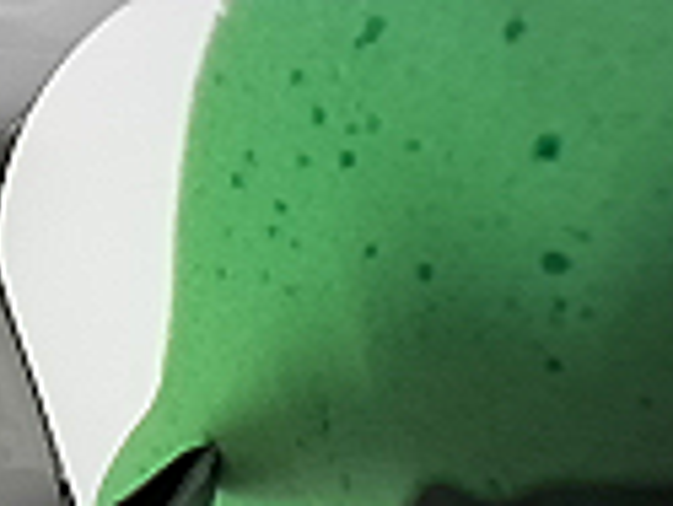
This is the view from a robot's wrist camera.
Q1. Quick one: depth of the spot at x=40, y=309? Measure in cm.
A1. approximately 33 cm

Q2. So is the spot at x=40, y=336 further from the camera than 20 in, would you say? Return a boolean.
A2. false

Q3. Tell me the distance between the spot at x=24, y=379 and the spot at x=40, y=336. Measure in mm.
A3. approximately 155 mm

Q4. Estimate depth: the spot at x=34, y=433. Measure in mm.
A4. approximately 447 mm

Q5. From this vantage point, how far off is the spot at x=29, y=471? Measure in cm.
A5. approximately 44 cm

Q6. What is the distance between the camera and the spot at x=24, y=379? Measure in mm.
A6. approximately 451 mm

